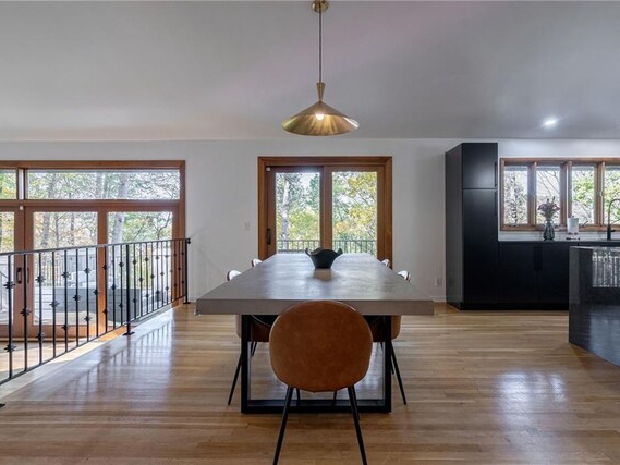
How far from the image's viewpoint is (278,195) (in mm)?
4992

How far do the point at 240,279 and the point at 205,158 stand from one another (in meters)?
3.32

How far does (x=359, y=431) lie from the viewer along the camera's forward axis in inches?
57.2

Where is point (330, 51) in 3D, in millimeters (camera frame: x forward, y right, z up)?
(3270, 195, 1673)

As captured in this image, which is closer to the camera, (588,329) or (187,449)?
(187,449)

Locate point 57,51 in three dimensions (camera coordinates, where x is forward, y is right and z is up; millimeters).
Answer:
(3352, -2314, 1660)

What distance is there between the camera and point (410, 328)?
3.57 meters

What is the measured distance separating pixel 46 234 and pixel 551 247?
665 centimetres

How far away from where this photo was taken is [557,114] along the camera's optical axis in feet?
13.4

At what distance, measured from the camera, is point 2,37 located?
3.22 metres

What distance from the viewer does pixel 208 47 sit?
128 inches

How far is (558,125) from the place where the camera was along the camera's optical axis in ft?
14.1

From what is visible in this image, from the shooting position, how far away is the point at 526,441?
1.66m

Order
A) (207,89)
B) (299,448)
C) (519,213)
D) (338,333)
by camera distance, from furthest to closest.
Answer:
(519,213) > (207,89) > (299,448) > (338,333)

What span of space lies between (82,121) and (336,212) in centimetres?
337

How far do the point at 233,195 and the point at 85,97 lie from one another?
1940mm

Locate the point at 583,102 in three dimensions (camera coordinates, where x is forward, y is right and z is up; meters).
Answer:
(3.85, 3.07, 1.46)

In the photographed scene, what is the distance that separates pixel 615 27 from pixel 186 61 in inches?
151

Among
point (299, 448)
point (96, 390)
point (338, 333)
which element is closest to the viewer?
point (338, 333)

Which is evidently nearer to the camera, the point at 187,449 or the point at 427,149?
the point at 187,449

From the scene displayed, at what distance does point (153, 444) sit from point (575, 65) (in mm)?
4569

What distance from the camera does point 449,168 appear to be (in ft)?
15.0

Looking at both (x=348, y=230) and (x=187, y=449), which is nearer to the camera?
(x=187, y=449)
